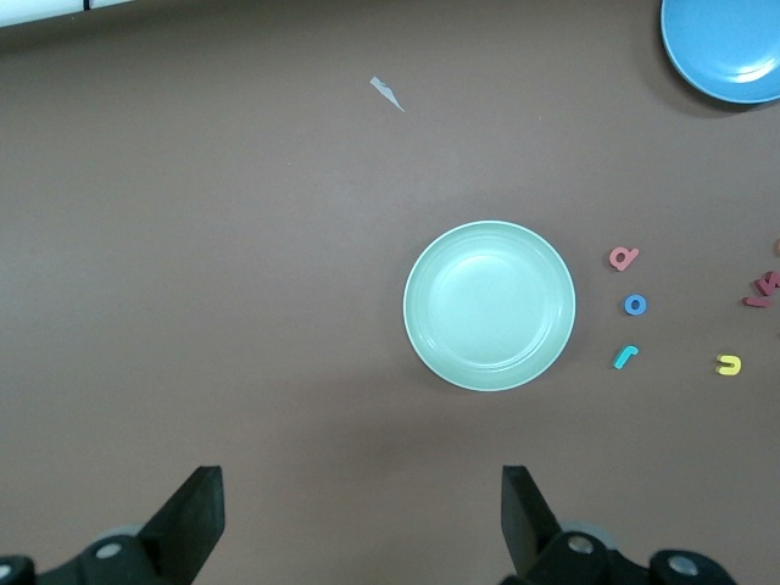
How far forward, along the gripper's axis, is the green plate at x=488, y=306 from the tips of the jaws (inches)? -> 16 inches
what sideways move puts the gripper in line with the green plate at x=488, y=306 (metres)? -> Right: 0.12 metres
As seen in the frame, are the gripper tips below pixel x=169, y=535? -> No
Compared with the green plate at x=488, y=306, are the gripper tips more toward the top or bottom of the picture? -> Bottom
